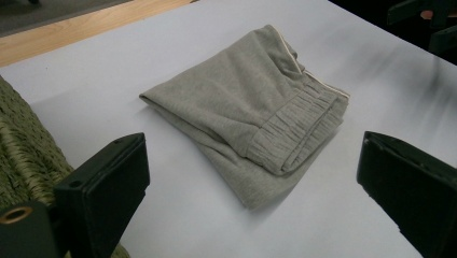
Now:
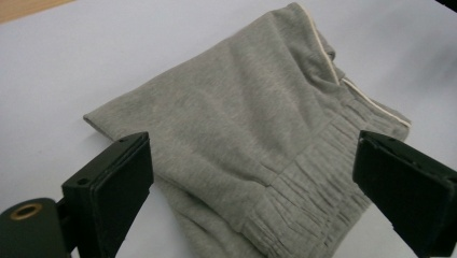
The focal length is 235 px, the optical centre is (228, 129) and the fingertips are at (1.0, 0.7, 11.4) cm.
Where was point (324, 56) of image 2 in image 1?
[290, 56]
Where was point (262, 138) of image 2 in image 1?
[254, 104]
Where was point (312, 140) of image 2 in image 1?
[285, 103]
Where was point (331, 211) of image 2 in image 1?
[299, 140]
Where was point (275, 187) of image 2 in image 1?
[264, 128]
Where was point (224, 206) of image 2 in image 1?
[234, 139]
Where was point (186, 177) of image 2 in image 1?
[211, 121]
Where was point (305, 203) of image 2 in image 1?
[283, 136]
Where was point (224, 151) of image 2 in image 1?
[231, 110]
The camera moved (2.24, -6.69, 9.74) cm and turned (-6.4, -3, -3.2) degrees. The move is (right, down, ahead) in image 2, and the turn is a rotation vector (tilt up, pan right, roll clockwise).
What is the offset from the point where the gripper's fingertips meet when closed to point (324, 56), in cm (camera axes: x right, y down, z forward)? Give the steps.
In image 1: (290, 56)
Lens distortion: small
Corrected for the turn = (290, 56) rotated by (6.4, 3, 3.2) degrees = (311, 29)
Parallax in y = 29 - 56 = -27 px
Pixels from centre = 29 - 129 = -100 px
Depth = (focal length * move down - pixels from centre * move ahead) / parallax = (235 * (-6.69) - (-100) * 9.74) / (-27) = (-1572.15 - (-974)) / (-27) = -598.15 / (-27) = 22.2 cm
Right of the camera = (x - centre x) * depth / focal length = (324 - 228) * 22.2 / 235 = 9.1 cm
Down from the camera = (y - centre y) * depth / focal length = (56 - 129) * 22.2 / 235 = -6.9 cm
From the fingertips = (right, down, depth) - fingertips = (9.1, -6.9, 22.2) - (1.0, 0.7, 11.4) = (8.1, -7.6, 10.8) cm
Between the fingers? no
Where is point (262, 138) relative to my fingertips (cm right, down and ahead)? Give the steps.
In image 1: (254, 104)
Lens distortion: small
Corrected for the turn = (254, 104) rotated by (6.4, 3, 3.2) degrees = (269, 79)
Parallax in y = 79 - 138 = -59 px
Pixels from centre = 79 - 129 = -50 px
Depth = (focal length * move down - pixels from centre * move ahead) / parallax = (235 * (-6.69) - (-50) * 9.74) / (-59) = (-1572.15 - (-487)) / (-59) = -1085.15 / (-59) = 18.4 cm
Right of the camera = (x - centre x) * depth / focal length = (262 - 228) * 18.4 / 235 = 2.7 cm
Down from the camera = (y - centre y) * depth / focal length = (138 - 129) * 18.4 / 235 = 0.7 cm
From the fingertips = (right, down, depth) - fingertips = (2.7, 0.7, 18.4) - (1.0, 0.7, 11.4) = (1.7, 0.0, 7.0) cm
Between the fingers? no
